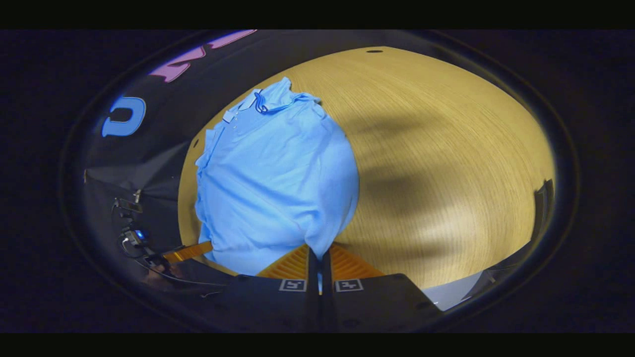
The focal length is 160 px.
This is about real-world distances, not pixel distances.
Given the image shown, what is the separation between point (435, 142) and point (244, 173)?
29.8 centimetres

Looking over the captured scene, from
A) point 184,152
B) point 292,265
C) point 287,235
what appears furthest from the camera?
point 184,152

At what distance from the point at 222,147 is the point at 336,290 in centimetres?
44.2

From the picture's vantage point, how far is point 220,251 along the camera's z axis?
0.230m

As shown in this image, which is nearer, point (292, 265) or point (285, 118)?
point (292, 265)

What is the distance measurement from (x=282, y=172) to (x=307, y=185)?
5.3 cm

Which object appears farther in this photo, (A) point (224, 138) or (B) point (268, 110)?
(A) point (224, 138)

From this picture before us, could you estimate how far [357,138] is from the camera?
19.1cm

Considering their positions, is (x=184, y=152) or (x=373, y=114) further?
(x=184, y=152)

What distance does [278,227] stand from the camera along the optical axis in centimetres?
19.4

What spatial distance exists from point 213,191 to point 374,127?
1.165ft

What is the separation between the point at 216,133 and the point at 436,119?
567mm

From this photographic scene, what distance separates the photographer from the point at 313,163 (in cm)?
20.3

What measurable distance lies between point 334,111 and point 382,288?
0.251 meters

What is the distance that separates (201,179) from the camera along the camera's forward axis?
371 mm

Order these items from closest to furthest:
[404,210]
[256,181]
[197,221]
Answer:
1. [404,210]
2. [256,181]
3. [197,221]

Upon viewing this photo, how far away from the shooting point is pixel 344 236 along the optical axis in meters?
0.159

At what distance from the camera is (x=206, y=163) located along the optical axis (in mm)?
376

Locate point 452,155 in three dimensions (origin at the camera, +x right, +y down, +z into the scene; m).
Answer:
(0.147, -0.034, 0.126)

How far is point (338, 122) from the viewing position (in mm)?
214

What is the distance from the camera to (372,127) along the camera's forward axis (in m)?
0.185

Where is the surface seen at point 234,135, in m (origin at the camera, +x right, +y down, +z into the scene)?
(-0.214, -0.137, 0.350)

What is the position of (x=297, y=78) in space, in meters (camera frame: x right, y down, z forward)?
(-0.055, -0.310, 0.332)
